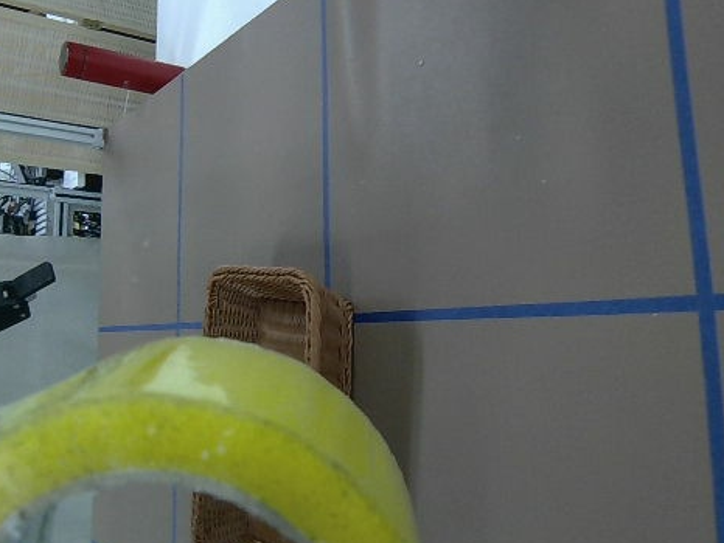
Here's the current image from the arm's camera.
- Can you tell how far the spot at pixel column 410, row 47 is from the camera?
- 66.9 centimetres
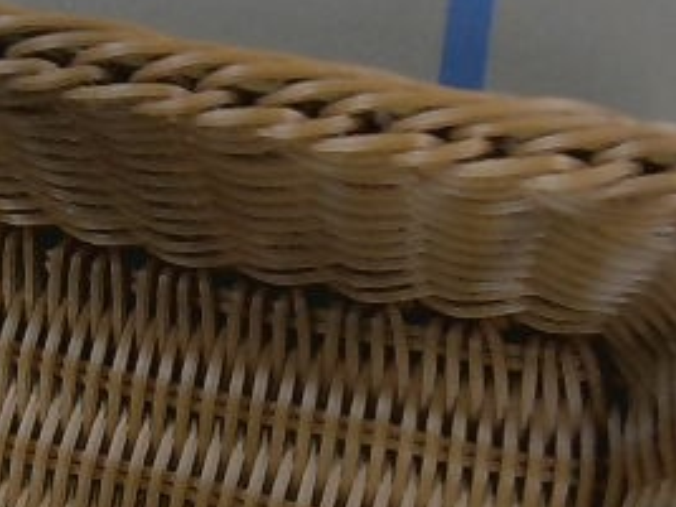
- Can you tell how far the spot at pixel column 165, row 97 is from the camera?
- 19.9 centimetres
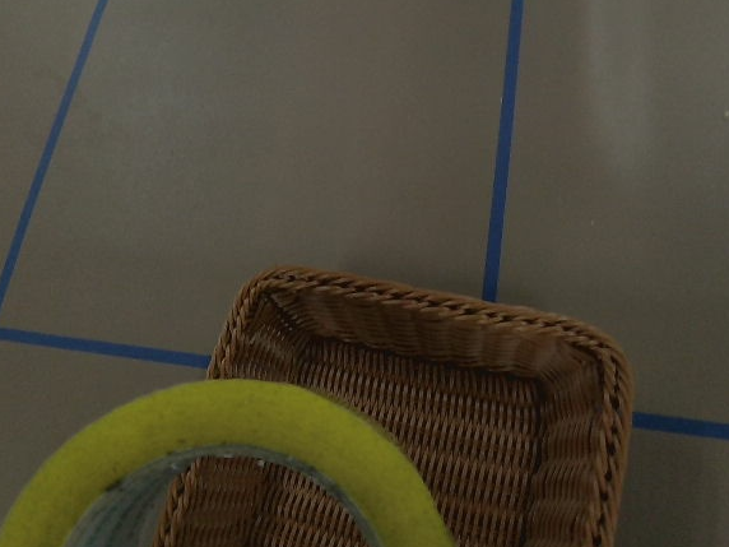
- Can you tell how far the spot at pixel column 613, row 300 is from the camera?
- 40.5 centimetres
